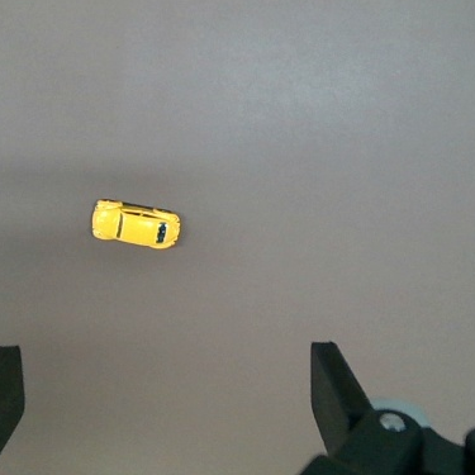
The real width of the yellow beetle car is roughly 4.5 centimeters.
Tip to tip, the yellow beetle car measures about 10.8 centimeters.
